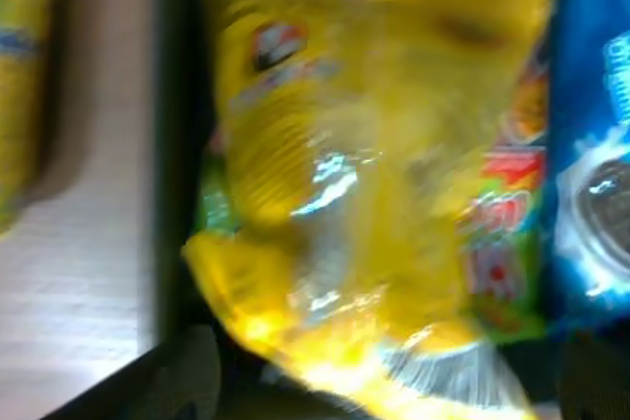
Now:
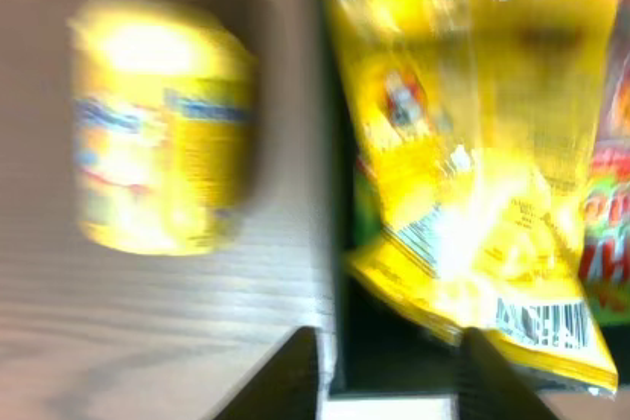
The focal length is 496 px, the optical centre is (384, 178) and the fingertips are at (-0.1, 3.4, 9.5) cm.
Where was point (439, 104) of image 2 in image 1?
[328, 75]
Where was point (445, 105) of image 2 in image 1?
[335, 78]
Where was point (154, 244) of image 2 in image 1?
out of view
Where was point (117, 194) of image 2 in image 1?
out of view
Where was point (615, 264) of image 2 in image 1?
[500, 277]
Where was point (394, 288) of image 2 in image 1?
[245, 299]
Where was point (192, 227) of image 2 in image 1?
out of view
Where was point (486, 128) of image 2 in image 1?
[386, 108]
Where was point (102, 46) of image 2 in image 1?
out of view
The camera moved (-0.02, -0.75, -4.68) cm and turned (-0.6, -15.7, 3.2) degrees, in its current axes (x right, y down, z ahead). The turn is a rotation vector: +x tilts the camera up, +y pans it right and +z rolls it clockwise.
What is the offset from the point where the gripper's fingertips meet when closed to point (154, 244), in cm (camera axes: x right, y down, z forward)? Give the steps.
Same point in image 1: out of view, so can't triangulate
Depth ≈ 19.4 cm
Right of the camera = (x - centre x) * depth / focal length = (154 - 384) * 19.4 / 496 = -9.0 cm
Down from the camera = (y - centre y) * depth / focal length = (244 - 178) * 19.4 / 496 = 2.6 cm
From the fingertips = (right, down, depth) - fingertips = (-9.0, 2.6, 19.4) - (-0.1, 3.4, 9.5) = (-8.9, -0.8, 9.9) cm
Between the fingers? no
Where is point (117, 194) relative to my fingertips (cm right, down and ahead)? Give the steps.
Same point in image 1: out of view, so can't triangulate
Depth ≈ 19.3 cm
Right of the camera = (x - centre x) * depth / focal length = (117 - 384) * 19.3 / 496 = -10.4 cm
Down from the camera = (y - centre y) * depth / focal length = (194 - 178) * 19.3 / 496 = 0.6 cm
From the fingertips = (right, down, depth) - fingertips = (-10.4, 0.6, 19.3) - (-0.1, 3.4, 9.5) = (-10.3, -2.8, 9.8) cm
Between the fingers? no
